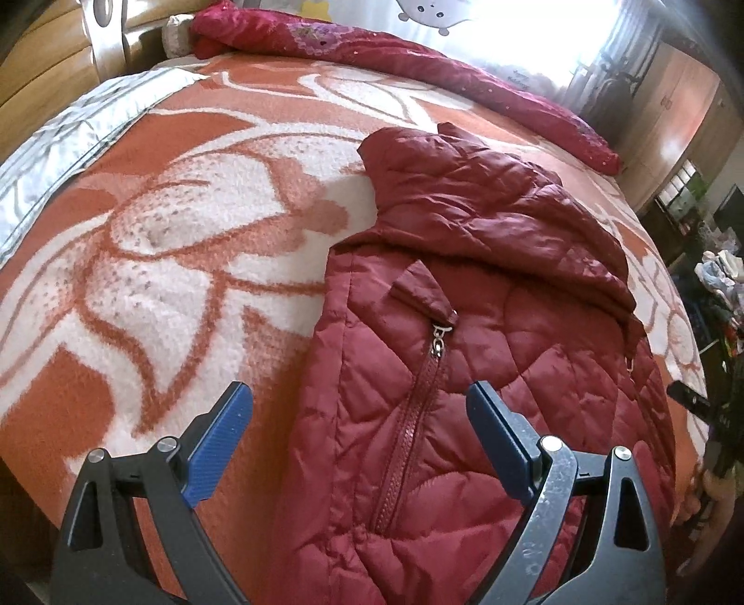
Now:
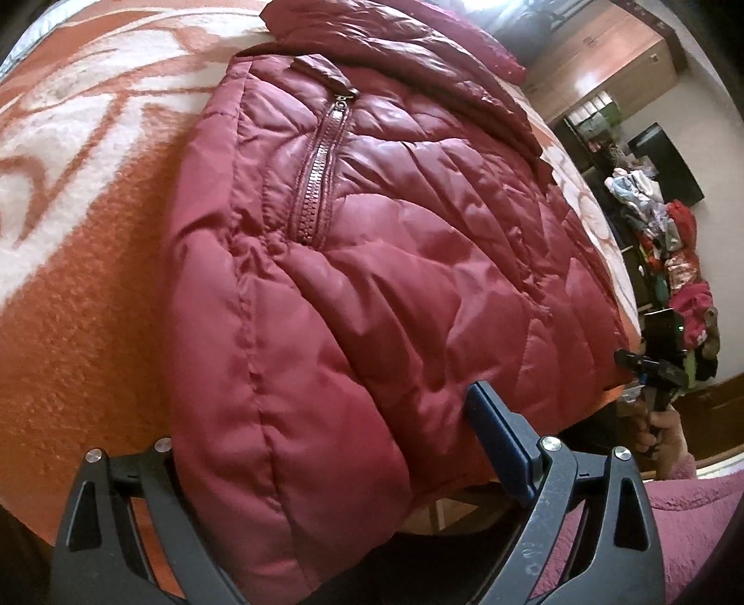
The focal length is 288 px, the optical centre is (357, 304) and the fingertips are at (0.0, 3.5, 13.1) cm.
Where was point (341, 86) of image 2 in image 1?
[440, 316]
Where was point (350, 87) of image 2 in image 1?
[449, 313]
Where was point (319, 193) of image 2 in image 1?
[397, 493]
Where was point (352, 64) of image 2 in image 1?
[454, 261]
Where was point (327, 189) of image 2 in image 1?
[406, 482]
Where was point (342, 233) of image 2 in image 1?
[407, 528]
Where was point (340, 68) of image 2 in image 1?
[441, 280]
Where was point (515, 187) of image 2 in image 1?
[595, 392]
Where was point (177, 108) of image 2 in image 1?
[278, 322]
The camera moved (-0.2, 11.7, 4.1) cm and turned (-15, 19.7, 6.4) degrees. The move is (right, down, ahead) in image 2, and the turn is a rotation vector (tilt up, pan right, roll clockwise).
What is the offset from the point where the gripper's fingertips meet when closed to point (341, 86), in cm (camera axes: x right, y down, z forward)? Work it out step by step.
In image 1: (440, 316)
Lens distortion: too large to triangulate
Depth by eye ≈ 17.4 cm
Right of the camera ≈ -1.3 cm
Down from the camera ≈ -16.7 cm
From the fingertips = (right, down, depth) − fingertips = (-1.3, -16.7, 17.4) − (0.0, 3.5, 13.1) = (-1.3, -20.2, 4.3) cm
If I closed now, would that point be between the fingertips? no
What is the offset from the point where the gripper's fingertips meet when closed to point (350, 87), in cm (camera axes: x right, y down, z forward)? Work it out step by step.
In image 1: (449, 313)
Lens distortion: too large to triangulate
Depth by eye ≈ 17.9 cm
Right of the camera ≈ -0.6 cm
Down from the camera ≈ -17.1 cm
From the fingertips = (right, down, depth) − fingertips = (-0.6, -17.1, 17.9) − (0.0, 3.5, 13.1) = (-0.6, -20.6, 4.8) cm
If I closed now, would that point be between the fingertips? no
